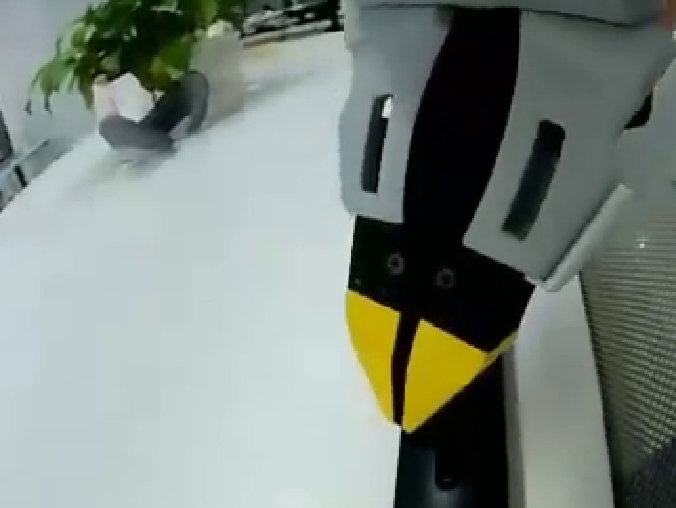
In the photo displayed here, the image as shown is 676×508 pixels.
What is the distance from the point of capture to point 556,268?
0.07m

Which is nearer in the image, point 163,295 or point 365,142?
point 365,142

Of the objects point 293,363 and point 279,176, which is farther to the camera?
point 279,176

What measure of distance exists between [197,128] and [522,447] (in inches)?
22.21

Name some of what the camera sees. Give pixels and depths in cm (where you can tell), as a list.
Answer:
- black remote control (449, 495): 9.7 cm
- potted plant (140, 27)
- wide white table (111, 409)

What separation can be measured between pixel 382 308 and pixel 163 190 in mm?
364

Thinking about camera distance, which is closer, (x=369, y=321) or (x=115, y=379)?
(x=369, y=321)

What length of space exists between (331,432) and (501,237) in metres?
0.11

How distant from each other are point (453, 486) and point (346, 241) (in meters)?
0.17

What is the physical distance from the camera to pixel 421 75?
8.4 cm

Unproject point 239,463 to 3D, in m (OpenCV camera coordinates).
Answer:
(-0.045, 0.081, 0.146)

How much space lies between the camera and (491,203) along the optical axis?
0.250 ft

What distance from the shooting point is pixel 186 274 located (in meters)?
0.26

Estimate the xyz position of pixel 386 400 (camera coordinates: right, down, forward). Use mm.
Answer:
(14, 44, 115)

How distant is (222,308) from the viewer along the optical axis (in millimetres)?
223

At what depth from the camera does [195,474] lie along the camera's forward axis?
0.15 meters

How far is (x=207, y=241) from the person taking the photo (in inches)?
11.30

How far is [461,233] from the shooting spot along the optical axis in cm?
8.8
